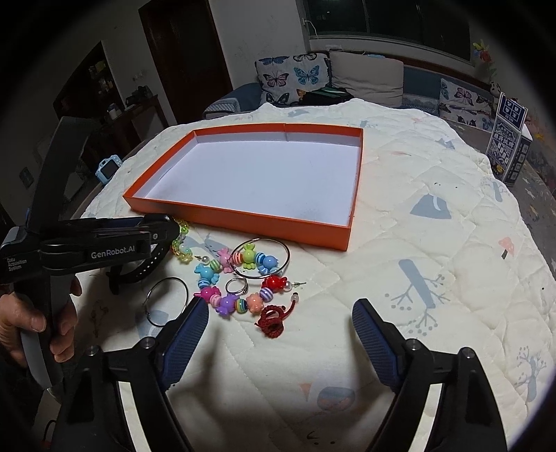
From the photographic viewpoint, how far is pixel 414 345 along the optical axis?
0.066 metres

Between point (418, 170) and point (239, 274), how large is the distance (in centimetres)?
24.1

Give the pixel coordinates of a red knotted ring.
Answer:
(273, 318)

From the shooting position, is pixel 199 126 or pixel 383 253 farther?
pixel 199 126

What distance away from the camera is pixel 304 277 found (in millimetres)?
162

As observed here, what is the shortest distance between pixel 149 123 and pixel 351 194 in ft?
10.172

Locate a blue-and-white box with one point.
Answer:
[509, 143]

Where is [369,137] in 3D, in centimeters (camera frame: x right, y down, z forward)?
(13.9, -16.0, 28.2)

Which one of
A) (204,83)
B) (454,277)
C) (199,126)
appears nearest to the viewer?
(454,277)

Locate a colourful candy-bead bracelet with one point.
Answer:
(240, 278)

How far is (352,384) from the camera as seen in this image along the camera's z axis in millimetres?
103

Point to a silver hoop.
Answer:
(261,257)

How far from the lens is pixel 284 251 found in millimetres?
180

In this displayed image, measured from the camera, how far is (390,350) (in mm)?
67

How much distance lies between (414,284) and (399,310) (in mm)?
25

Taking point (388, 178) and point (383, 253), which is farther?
point (388, 178)

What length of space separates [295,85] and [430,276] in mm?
1795

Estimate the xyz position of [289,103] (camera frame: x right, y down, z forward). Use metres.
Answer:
(0.081, -1.103, 1.456)

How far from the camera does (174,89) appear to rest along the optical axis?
1812 millimetres

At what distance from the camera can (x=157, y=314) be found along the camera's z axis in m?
0.156

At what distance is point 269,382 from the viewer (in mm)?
113
